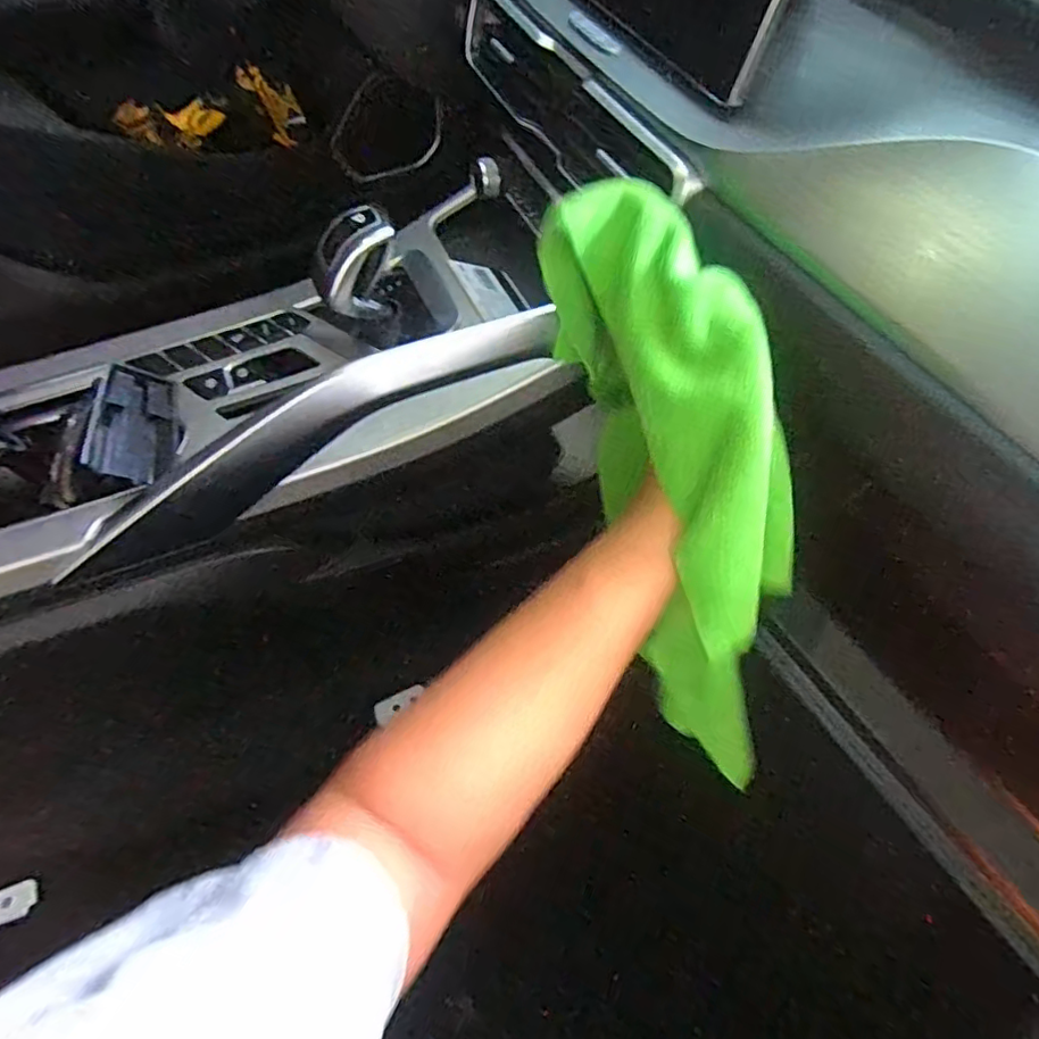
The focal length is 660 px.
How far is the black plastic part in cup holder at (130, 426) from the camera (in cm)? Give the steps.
Opposite edges: (130, 367), (130, 487)
True size ~ 8.1 cm
Apparent size = 487 - 367 = 120 px
Distance = focal length * true size / apparent size = 660 * 8.1 / 120 = 44.5 cm
